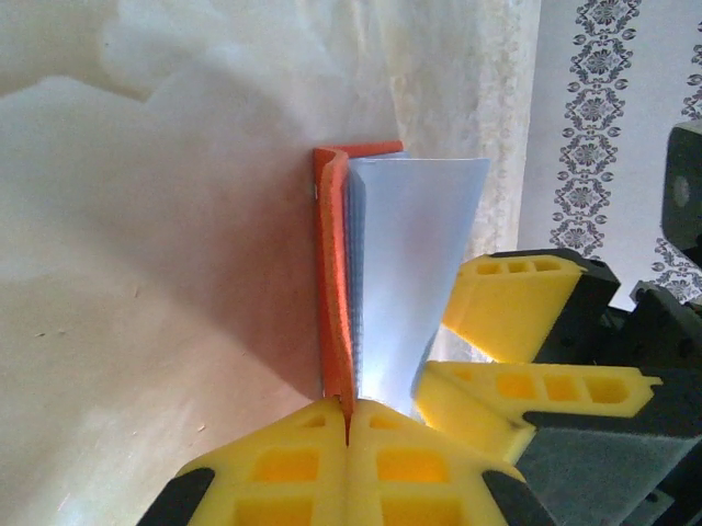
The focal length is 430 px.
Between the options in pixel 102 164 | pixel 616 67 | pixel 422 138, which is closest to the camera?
pixel 102 164

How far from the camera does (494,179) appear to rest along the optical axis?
0.404 meters

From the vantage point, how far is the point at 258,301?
129mm

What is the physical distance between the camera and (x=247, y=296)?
12.4 centimetres

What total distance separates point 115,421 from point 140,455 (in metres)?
0.013

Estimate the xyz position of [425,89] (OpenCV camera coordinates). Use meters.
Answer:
(0.042, -0.092, 0.223)

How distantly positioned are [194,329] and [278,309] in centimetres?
3.4

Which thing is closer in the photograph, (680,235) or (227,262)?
(227,262)

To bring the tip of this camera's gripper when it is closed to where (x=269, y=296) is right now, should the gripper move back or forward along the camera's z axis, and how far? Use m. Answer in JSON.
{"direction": "forward", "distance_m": 0.039}

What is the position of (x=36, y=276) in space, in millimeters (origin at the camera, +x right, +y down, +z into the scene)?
(-54, 2, 75)

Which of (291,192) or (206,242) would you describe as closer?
(206,242)

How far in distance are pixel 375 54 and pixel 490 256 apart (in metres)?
0.100

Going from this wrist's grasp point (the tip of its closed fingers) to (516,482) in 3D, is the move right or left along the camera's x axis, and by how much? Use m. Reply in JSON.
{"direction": "right", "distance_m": 0.024}

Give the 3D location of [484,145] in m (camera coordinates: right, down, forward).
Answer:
(0.116, -0.100, 0.354)

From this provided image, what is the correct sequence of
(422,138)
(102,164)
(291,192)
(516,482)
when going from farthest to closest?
(422,138) → (291,192) → (102,164) → (516,482)

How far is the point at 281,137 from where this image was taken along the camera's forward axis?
0.419ft

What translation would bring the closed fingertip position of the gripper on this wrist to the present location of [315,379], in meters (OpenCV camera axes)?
(-0.012, 0.009, 0.070)

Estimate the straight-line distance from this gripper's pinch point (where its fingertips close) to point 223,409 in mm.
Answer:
44

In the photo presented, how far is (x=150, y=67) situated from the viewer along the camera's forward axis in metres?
0.088

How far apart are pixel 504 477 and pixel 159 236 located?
3.21 inches

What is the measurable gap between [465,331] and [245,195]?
0.121m

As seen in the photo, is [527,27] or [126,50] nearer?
[126,50]

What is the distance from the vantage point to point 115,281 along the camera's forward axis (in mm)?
88

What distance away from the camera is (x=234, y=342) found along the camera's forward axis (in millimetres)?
122

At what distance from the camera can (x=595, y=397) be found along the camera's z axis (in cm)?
11.8

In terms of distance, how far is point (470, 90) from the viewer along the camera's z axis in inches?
11.67

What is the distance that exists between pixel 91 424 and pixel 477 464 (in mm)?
75
